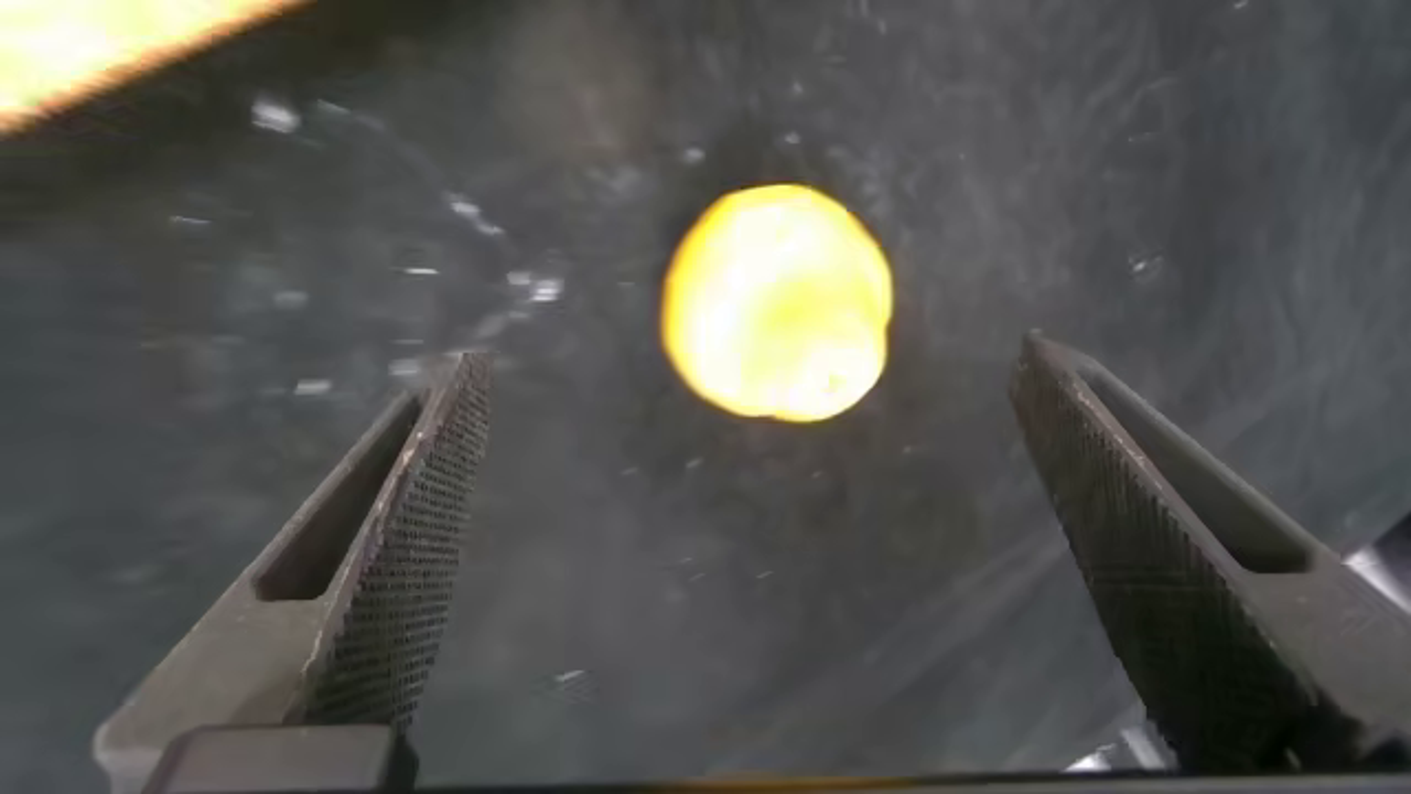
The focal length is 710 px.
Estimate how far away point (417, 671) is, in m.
0.091
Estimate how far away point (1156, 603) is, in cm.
8.5
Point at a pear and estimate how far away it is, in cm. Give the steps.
Location: (777, 303)
Opposite edges: (764, 417), (789, 184)
Apparent span = sqrt((789 - 764)^2 + (417 - 184)^2) = 234 px
Physical span: about 7.1 cm
Depth = focal length * physical span / apparent span = 710 * 7.1 / 234 = 21.5 cm
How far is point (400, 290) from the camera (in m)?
0.224
